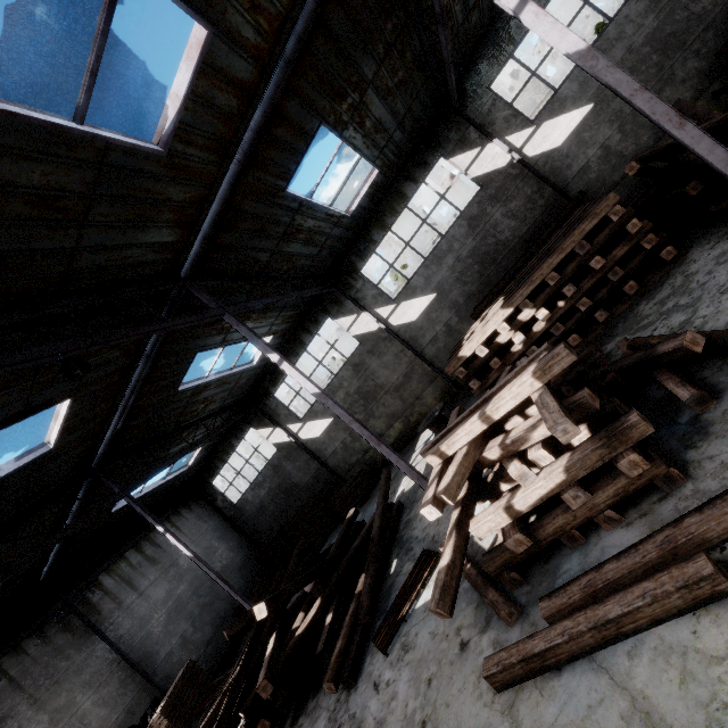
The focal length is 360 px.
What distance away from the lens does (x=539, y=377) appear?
4.68 m

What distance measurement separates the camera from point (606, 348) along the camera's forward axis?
7645 millimetres

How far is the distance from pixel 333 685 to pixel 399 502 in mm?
5451

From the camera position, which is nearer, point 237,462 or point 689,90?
point 689,90

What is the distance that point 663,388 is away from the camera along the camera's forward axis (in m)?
5.34

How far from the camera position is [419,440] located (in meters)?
16.2

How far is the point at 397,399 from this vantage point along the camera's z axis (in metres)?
17.2

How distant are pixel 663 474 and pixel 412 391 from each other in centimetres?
1289

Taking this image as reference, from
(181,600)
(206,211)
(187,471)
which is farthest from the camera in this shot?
(187,471)

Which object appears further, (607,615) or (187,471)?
(187,471)

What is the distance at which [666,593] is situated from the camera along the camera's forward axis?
312 cm

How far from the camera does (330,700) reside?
7.02m

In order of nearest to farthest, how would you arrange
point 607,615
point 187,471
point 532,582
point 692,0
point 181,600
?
1. point 607,615
2. point 532,582
3. point 692,0
4. point 181,600
5. point 187,471

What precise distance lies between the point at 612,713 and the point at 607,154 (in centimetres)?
1510

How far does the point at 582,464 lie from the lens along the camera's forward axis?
4293 millimetres

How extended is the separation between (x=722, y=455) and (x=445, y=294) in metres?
12.0

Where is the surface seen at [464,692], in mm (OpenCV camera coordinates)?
(1243, 4054, 4496)

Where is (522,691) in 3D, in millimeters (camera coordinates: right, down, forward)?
(1688, 3480, 3873)

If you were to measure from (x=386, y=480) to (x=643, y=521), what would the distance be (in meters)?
8.37

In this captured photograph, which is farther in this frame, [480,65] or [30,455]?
[480,65]

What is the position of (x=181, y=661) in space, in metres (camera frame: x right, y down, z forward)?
(-8.25, 13.45, 16.45)

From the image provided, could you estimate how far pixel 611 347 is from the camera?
24.7 ft

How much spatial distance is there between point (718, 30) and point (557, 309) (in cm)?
1076
